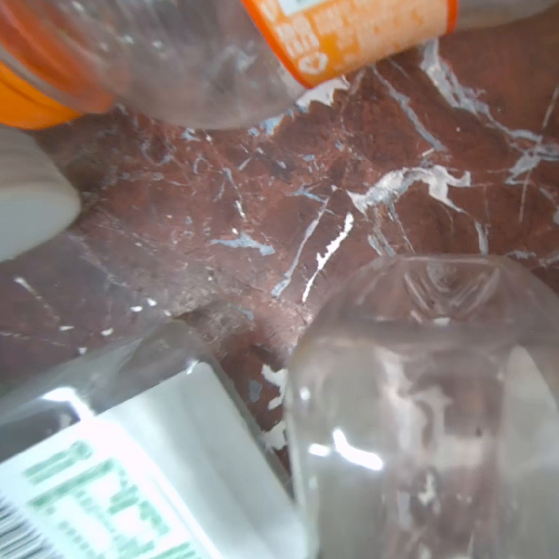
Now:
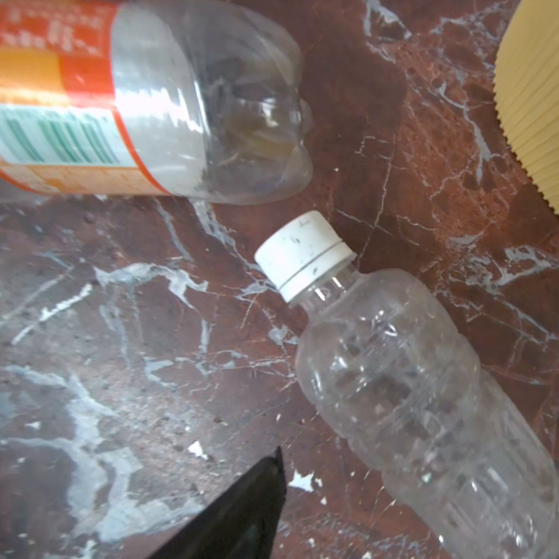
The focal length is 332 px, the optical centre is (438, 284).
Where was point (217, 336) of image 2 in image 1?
[496, 238]
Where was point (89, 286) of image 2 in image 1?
[350, 217]
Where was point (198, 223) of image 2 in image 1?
[439, 96]
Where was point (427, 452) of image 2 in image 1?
out of view
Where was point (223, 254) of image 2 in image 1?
[478, 129]
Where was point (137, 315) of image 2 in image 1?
[406, 236]
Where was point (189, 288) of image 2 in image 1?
[451, 186]
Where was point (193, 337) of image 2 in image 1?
[470, 247]
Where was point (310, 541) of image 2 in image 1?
out of view
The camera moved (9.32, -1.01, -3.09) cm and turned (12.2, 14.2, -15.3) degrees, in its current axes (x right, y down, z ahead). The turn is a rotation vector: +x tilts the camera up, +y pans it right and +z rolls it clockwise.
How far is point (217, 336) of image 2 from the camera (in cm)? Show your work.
Same point in image 1: (496, 238)
Lens distortion: small
Without the rotation = (496, 238) rotated by (-12.2, -14.2, 15.3) degrees = (414, 314)
Shift in x = 414 - 217 = 197 px
Pixels from centre = 414 - 438 = -24 px
Depth = (focal length × move right - pixels from centre × move ahead) / shift = (332 × 9.32 - (-24) × (-3.09)) / 197 = (3094.24 - 74.16) / 197 = 3020.08 / 197 = 15.3 cm
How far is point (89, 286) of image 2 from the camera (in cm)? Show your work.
Same point in image 1: (350, 217)
Lens distortion: small
Without the rotation = (350, 217) rotated by (-12.2, -14.2, 15.3) degrees = (272, 252)
Shift in x = 272 - 89 = 183 px
Pixels from centre = 272 - 438 = -166 px
Depth = (focal length × move right - pixels from centre × move ahead) / shift = (332 × 9.32 - (-166) × (-3.09)) / 183 = (3094.24 - 512.94) / 183 = 2581.3 / 183 = 14.1 cm
